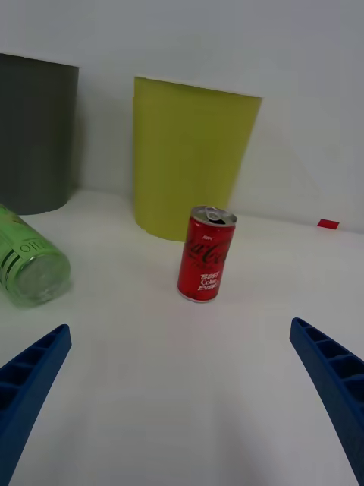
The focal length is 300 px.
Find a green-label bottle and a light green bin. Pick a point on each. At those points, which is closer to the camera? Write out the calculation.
Green-label bottle: pixel (29, 261), depth ≈ 27.7 cm
Light green bin: pixel (192, 156), depth ≈ 41.4 cm
Compare the depths: 27.7 < 41.4
Closer to the camera: green-label bottle
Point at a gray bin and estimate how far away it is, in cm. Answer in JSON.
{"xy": [36, 133], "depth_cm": 43.1}
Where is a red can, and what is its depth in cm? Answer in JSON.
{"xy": [205, 254], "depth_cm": 32.2}
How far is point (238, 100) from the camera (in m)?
0.379
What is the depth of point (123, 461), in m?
0.197
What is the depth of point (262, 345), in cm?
31.0
